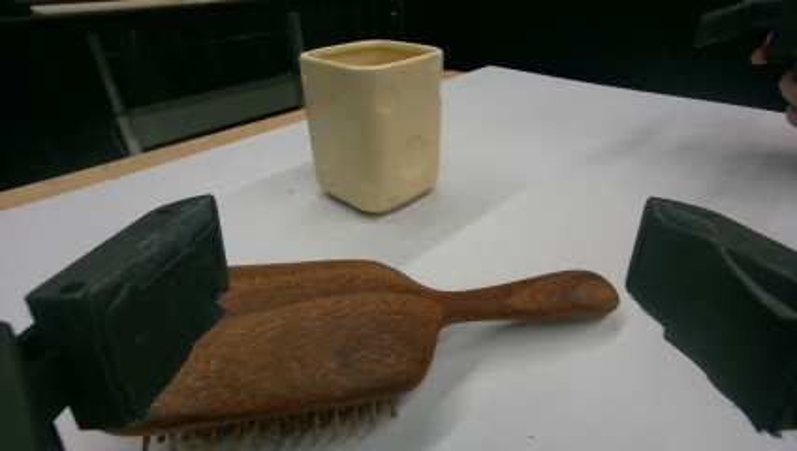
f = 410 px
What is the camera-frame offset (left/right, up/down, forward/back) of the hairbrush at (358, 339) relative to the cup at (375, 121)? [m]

left by 0.001, down by 0.113, back by 0.101

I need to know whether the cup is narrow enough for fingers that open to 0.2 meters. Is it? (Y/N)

Y

